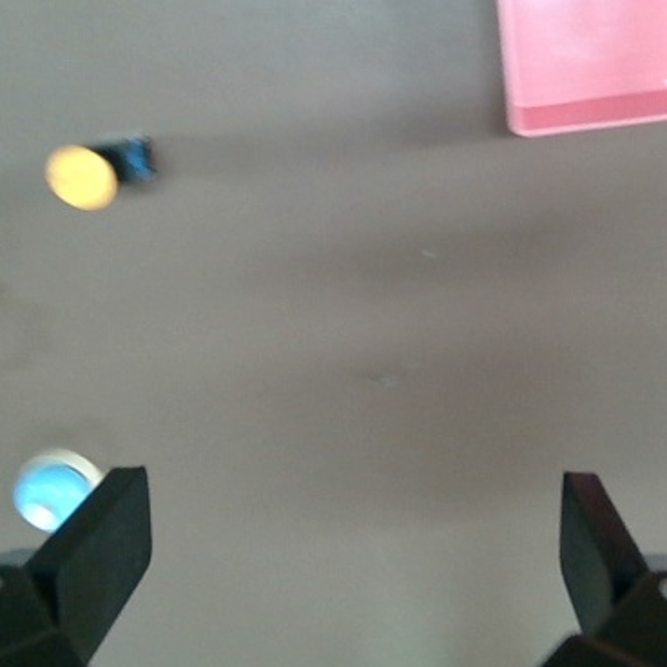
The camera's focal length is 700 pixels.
Gripper-frame vertical error to the pink tray seen at <626, 26>? Give it in inches. Answer in a sentence.
Answer:
It's 6.5 inches up.
How far apart sideways are the gripper tips and the pink tray seen at <626, 26>, and in what direction? Give it in inches. Reply in plain English.
Answer:
Roughly 6.5 inches to the right for the pink tray seen at <626, 26>.
